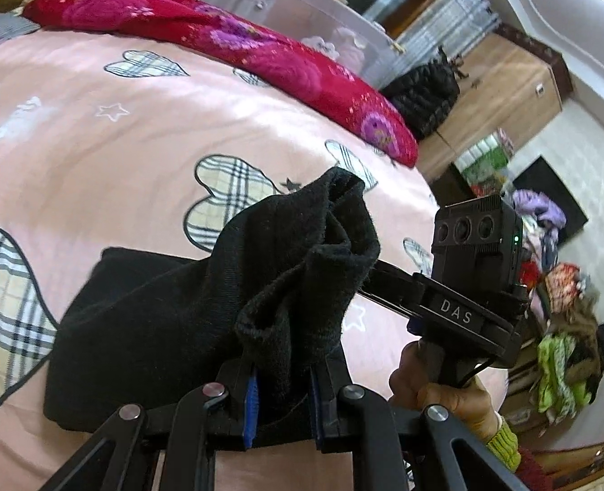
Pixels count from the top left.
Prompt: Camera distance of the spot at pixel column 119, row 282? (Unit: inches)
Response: About 8.2 inches

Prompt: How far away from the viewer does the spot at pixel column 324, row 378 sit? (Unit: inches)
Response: About 3.5 inches

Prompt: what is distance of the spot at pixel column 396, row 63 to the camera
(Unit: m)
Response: About 1.464 metres

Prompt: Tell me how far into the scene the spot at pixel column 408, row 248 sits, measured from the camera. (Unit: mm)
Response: About 635 millimetres

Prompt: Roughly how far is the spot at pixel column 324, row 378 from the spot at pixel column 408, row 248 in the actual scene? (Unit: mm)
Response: About 601 millimetres

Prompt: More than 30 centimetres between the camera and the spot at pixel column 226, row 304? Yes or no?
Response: No

